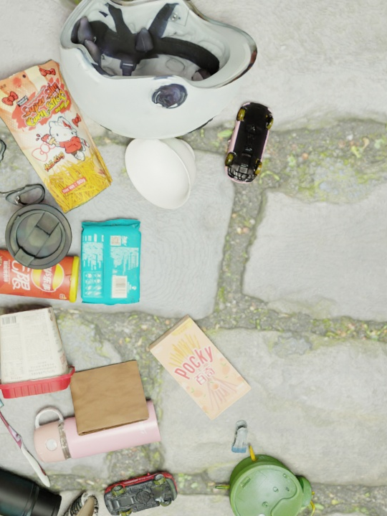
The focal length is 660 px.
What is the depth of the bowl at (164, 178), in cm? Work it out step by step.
Edges: (125, 170), (196, 170)
Physical size across the line of sight ≈ 10.4 cm
Size in the image = 196 - 125 = 71 px
Depth = focal length * physical size / size in the image = 660 * 10.4 / 71 = 96.7 cm
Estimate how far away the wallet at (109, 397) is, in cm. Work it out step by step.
Edges: (72, 404), (143, 389)
Physical size across the line of sight ≈ 11.4 cm
Size in the image = sqrt((143 - 72)^2 + (404 - 389)^2) = 73 px
Depth = focal length * physical size / size in the image = 660 * 11.4 / 73 = 103.1 cm
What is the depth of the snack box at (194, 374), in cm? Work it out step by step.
Edges: (167, 331), (231, 405)
Physical size across the line of sight ≈ 15.7 cm
Size in the image = sqrt((231 - 167)^2 + (405 - 331)^2) = 98 px
Depth = focal length * physical size / size in the image = 660 * 15.7 / 98 = 105.7 cm
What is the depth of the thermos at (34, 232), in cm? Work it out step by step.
Edges: (5, 236), (71, 236)
Physical size across the line of sight ≈ 9.6 cm
Size in the image = 71 - 5 = 66 px
Depth = focal length * physical size / size in the image = 660 * 9.6 / 66 = 96.0 cm
